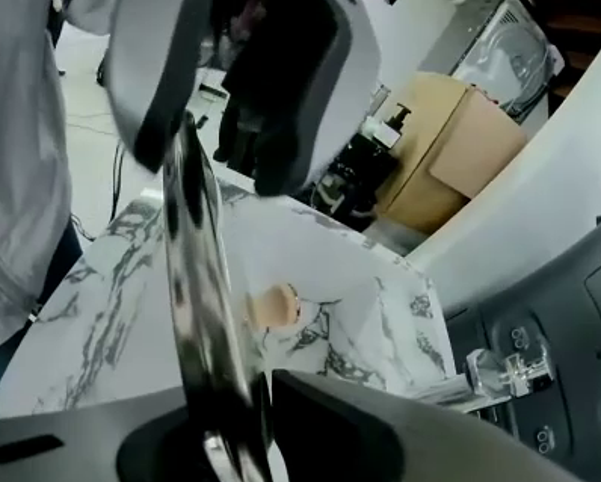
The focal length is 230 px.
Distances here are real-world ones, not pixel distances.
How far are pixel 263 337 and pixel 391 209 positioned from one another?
0.639m

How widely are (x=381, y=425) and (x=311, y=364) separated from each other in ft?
1.227

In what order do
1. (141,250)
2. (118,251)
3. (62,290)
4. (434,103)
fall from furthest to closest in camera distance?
(434,103)
(141,250)
(118,251)
(62,290)

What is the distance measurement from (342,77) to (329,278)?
1.227 feet

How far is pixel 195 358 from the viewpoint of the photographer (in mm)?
62

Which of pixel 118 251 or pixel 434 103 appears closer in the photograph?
pixel 118 251

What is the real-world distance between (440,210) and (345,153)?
0.394 meters

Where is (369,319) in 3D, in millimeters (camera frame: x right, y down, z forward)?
(116, 128, 363)

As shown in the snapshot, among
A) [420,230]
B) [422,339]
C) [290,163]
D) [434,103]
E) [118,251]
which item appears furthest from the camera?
[420,230]

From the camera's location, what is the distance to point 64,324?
0.330ft

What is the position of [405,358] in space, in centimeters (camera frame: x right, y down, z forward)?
(16.4, 17.5, 31.3)

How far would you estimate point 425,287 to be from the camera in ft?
1.290

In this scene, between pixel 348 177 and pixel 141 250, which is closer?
pixel 141 250

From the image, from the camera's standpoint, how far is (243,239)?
36.8cm

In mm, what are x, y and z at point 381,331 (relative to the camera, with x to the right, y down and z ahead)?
(125, 135, 326)

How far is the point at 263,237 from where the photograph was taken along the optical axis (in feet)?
1.192

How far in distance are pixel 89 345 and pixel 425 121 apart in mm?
957

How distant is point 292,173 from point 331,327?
43.5cm

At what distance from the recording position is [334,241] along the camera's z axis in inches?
14.09

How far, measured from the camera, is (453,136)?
24.05 inches

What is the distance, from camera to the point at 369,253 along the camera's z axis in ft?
1.211

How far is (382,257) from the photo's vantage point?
377mm
